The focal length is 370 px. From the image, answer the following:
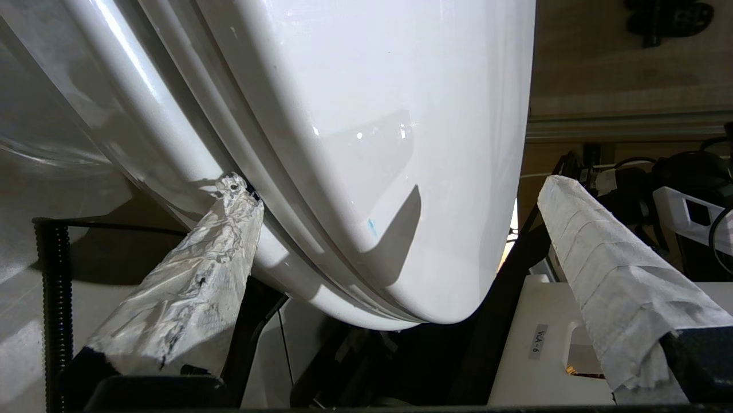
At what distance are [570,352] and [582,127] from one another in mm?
948

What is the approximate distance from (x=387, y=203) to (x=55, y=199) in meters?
0.47

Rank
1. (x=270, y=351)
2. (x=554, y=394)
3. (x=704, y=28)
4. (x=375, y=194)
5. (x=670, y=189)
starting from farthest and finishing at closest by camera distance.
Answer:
(x=704, y=28), (x=670, y=189), (x=270, y=351), (x=554, y=394), (x=375, y=194)

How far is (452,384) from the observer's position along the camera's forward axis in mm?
337

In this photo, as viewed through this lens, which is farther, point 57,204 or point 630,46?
point 630,46

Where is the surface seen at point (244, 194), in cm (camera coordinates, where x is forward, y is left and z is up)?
(12.5, 4.1, 0.5)

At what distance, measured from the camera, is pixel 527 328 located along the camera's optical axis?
34.3 cm

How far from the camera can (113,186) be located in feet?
1.59

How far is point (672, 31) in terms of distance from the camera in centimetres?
124.3

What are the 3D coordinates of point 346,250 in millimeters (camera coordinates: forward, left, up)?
(155, 8, -17)

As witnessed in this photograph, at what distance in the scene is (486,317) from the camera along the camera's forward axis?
14.80 inches

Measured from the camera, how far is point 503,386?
0.31 meters

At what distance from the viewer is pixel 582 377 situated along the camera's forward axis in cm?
28.7

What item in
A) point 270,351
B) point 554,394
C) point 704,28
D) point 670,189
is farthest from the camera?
point 704,28

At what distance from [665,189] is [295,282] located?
525 millimetres

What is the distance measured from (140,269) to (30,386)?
0.17m

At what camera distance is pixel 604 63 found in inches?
54.04

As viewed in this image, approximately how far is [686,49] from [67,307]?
1776 mm

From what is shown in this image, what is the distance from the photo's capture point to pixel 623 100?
3.379 ft

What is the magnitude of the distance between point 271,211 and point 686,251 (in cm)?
57.5

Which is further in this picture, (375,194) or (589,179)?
(589,179)

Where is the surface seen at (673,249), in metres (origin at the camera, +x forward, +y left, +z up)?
(0.492, -0.413, -0.052)

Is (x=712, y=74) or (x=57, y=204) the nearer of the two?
(x=57, y=204)
